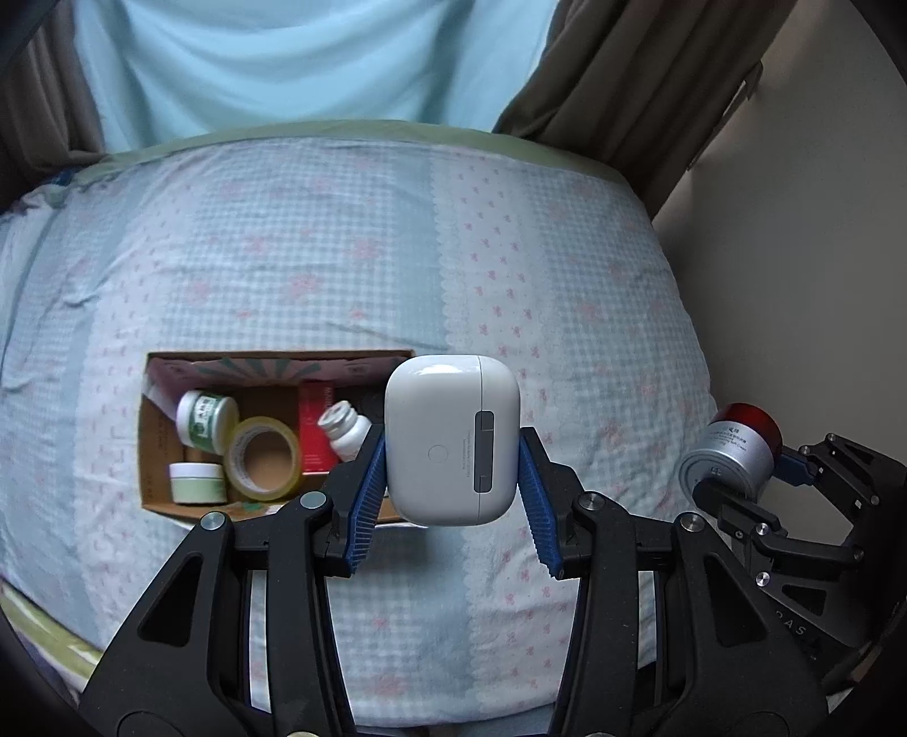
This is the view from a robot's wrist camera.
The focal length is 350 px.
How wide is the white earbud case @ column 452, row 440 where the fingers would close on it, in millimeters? 41 millimeters
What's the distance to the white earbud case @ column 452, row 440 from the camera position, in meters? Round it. 0.10 meters
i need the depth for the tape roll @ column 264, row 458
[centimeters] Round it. 36 centimeters
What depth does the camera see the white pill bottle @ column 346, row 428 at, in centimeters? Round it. 33 centimeters
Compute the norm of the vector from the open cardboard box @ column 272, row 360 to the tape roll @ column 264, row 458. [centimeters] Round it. 13 centimeters
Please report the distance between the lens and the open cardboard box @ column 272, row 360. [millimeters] 331 millimeters
